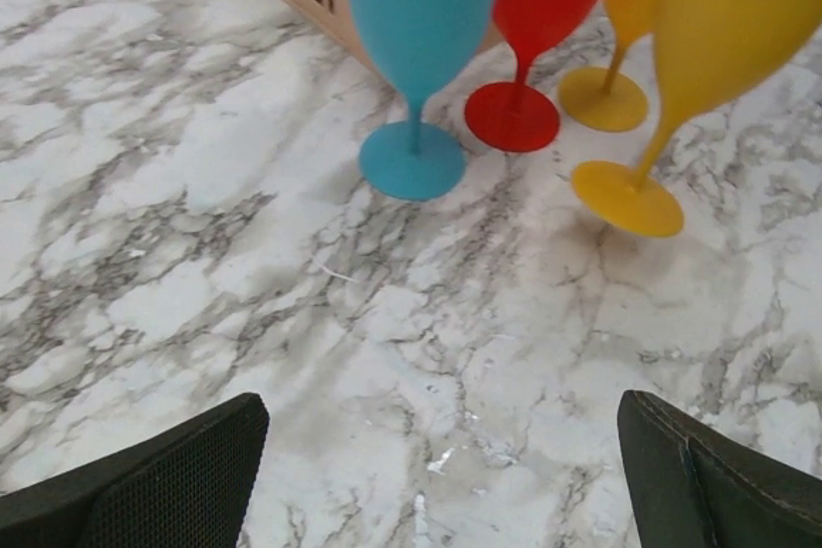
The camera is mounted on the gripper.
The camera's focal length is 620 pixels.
If the gripper moved left, as seen from its wrist camera, would that carry it toward the yellow goblet @ (734,24)?
Answer: no
Should someone push the yellow goblet @ (734,24) leftward, as the camera sees it, to bring it within the gripper's reach?
Answer: yes
